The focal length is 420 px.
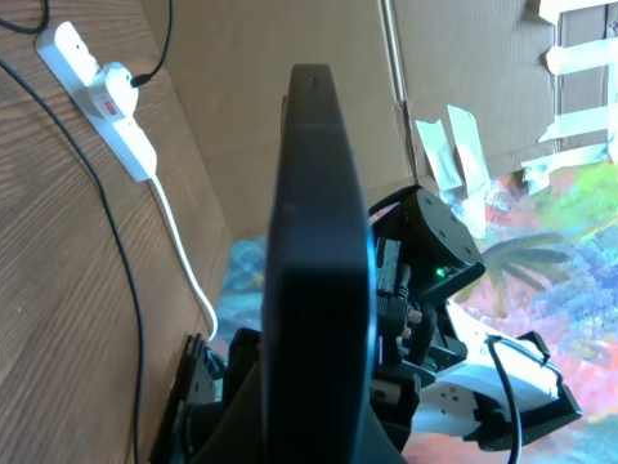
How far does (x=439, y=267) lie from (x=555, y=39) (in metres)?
0.82

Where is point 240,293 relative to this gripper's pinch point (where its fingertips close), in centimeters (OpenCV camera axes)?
(-17.0, 12.2, 96.6)

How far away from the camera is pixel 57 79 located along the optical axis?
1.433 feet

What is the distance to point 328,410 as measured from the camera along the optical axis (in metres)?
0.06

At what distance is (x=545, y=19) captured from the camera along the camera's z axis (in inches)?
32.19

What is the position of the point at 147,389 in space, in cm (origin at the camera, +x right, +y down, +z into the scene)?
(-18.4, 17.9, 46.3)

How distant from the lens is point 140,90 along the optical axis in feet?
2.15

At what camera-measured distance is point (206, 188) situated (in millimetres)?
883

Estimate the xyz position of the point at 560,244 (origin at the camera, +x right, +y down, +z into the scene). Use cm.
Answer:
(62.5, 3.0, 107.0)

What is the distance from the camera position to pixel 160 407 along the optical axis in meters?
0.48

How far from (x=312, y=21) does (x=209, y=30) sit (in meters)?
0.20

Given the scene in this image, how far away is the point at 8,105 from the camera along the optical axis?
1.166ft

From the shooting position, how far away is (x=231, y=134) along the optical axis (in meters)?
0.88

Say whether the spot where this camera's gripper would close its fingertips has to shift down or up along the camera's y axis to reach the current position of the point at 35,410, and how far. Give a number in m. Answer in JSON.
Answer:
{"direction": "down", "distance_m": 0.102}

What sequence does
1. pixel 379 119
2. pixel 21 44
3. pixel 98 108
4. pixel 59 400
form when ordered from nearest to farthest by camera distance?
pixel 59 400 → pixel 21 44 → pixel 98 108 → pixel 379 119

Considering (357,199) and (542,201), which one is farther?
(542,201)

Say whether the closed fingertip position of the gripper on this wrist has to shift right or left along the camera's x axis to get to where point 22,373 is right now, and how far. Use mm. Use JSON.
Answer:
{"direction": "left", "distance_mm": 211}

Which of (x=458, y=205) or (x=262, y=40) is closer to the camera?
(x=262, y=40)

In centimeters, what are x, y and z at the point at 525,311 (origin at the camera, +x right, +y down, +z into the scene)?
(59.1, 21.6, 117.0)

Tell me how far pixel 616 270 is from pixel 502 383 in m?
0.95

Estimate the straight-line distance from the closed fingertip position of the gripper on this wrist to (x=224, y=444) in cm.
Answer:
3.1

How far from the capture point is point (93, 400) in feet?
1.22

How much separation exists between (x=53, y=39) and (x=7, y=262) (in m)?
0.24

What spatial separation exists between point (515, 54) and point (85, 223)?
83.8 cm

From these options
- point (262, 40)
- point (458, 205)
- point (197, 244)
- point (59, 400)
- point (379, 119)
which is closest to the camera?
point (59, 400)

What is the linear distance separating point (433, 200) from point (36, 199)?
1.110 ft

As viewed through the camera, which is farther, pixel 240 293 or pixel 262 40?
pixel 240 293
